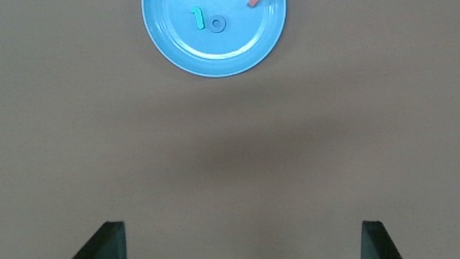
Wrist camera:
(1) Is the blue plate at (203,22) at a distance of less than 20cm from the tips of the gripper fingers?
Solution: no
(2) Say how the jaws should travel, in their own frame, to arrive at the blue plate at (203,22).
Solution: 8.5cm left; 10.7cm up; 41.5cm forward
